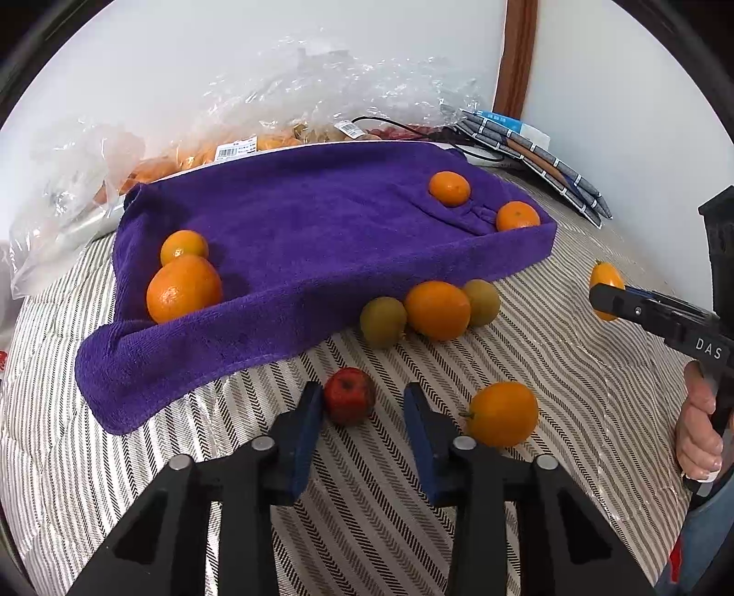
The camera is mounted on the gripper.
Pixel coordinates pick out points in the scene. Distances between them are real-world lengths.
The segment joining the spot at pixel x=326, y=501 and the spot at pixel x=431, y=209 has a length of 23.3 centimeters.
The segment joining the spot at pixel x=445, y=339 and the spot at pixel x=476, y=175 has a length of 21.7 centimeters.
The segment joining the spot at pixel x=332, y=370 and the spot at pixel x=337, y=163 has a length of 24.0 centimeters.
The photo places the spot at pixel x=449, y=359 at a depth of 14.7 centimeters.
The distance from the camera to the spot at pixel x=332, y=370 is 13.8 centimeters.
Of the spot at pixel x=445, y=339 and the spot at pixel x=431, y=209, the one with the larger depth is the spot at pixel x=431, y=209.
The photo places the spot at pixel x=476, y=175 at a depth of 26.0 centimeters.
Of the spot at pixel x=326, y=501 and the spot at pixel x=337, y=163, the more distant from the viewpoint is the spot at pixel x=337, y=163.
